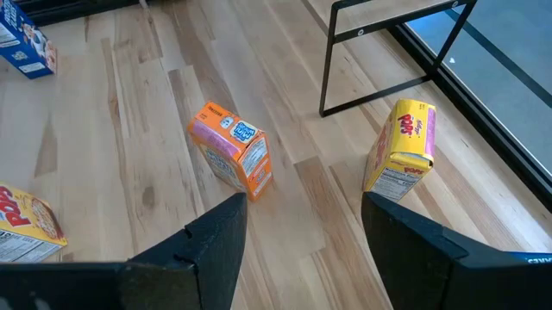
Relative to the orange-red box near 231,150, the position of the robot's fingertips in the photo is lower.
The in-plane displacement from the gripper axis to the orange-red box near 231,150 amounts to 58mm to the left and 33mm down.
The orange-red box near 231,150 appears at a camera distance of 267mm.
